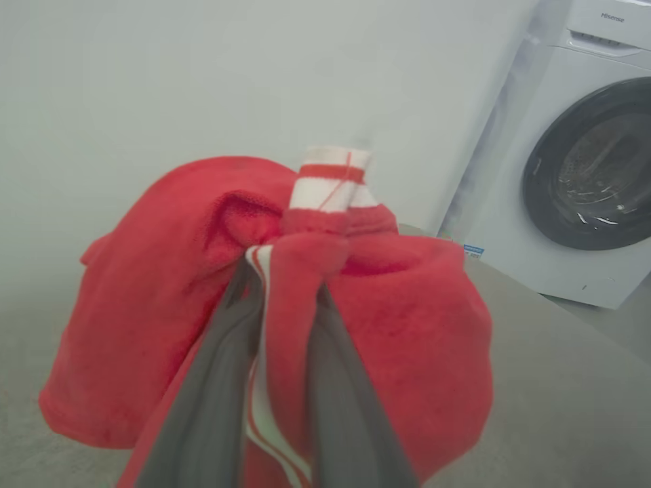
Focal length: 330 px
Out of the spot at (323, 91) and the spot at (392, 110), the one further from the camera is the spot at (392, 110).
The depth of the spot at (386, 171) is 32.8 inches.
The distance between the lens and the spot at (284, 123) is 23.1 inches.
